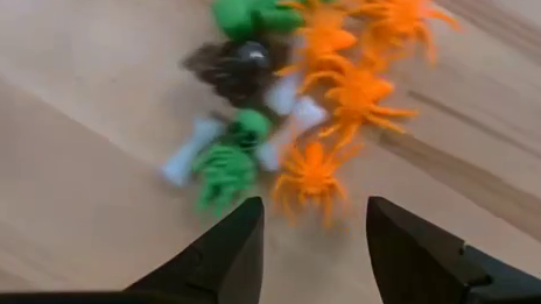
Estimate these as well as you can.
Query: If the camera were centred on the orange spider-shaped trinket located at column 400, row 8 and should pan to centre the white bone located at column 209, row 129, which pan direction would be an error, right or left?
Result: right
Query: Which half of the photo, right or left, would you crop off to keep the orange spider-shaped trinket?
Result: left
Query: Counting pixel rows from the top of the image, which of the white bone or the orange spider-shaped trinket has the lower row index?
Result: the orange spider-shaped trinket
